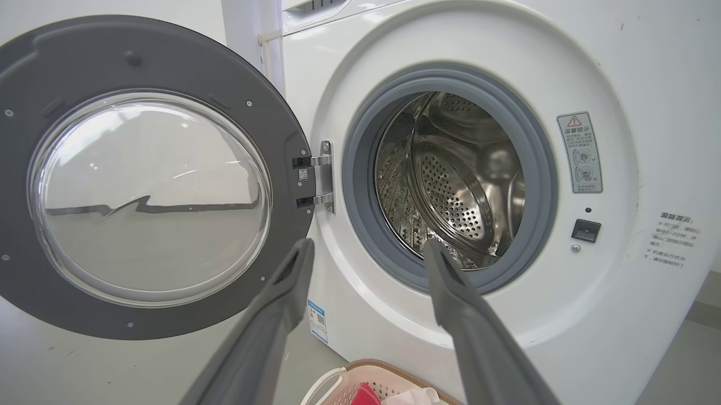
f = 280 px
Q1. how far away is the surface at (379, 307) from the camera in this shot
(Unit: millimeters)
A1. 525 millimeters

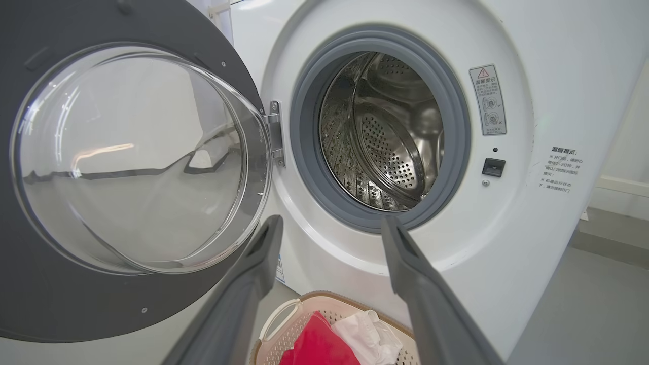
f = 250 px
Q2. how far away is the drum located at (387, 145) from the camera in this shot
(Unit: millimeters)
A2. 668 millimeters

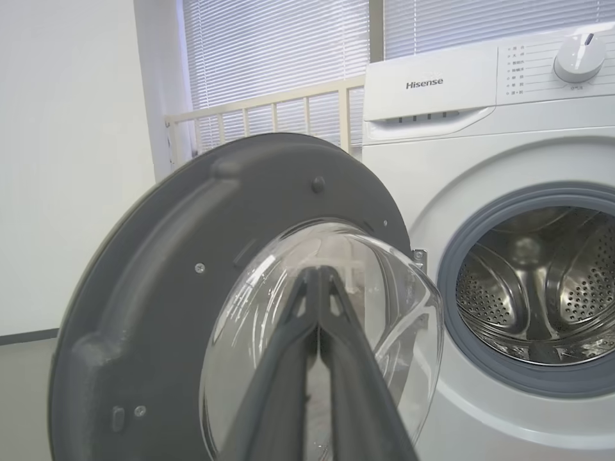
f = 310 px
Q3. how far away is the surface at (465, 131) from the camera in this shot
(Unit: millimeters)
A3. 473 millimeters

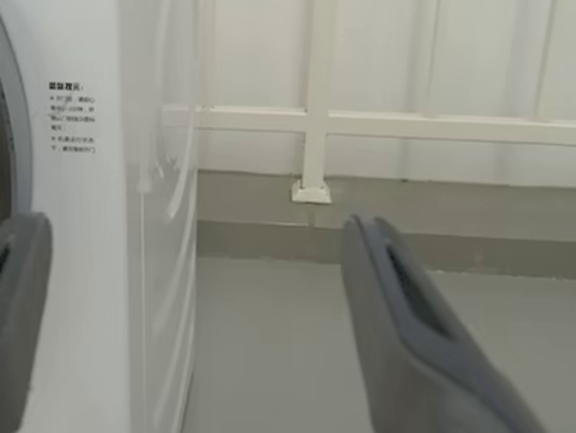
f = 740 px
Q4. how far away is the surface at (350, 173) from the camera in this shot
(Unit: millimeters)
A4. 1575 millimeters

